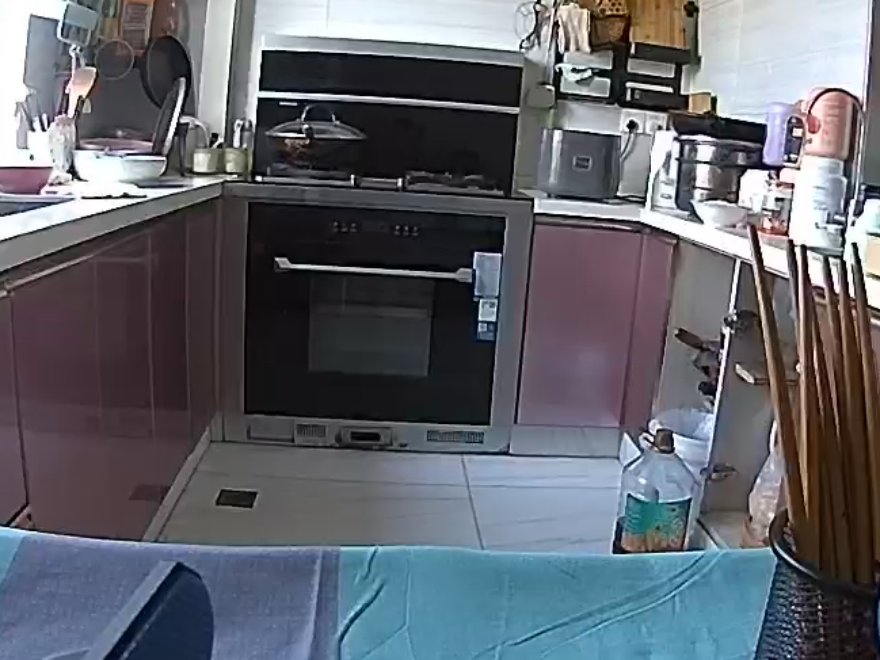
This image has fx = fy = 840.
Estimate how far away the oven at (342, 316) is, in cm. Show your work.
Real size ≈ 82.4 cm
Endpoints: (237, 309), (520, 328)
Apparent size = √((520 − 237)² + (328 − 309)²) = 284 px
Depth = focal length × real size / apparent size = 840 × 82.4 / 284 = 243.7 cm
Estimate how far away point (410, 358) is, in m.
2.41
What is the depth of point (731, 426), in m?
1.88
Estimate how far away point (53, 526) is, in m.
1.05
